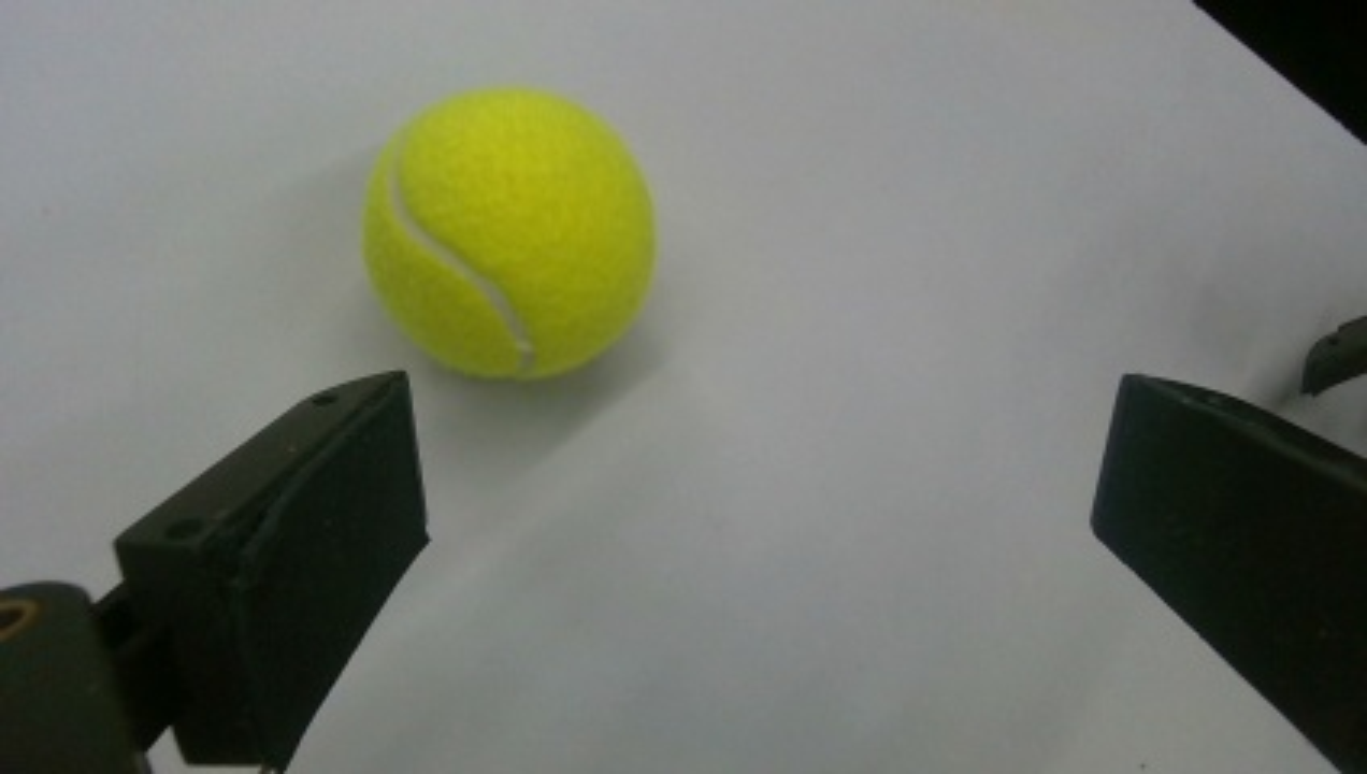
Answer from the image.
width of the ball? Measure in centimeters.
6.2 cm
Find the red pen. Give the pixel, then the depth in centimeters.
There isn't a red pen in this view.
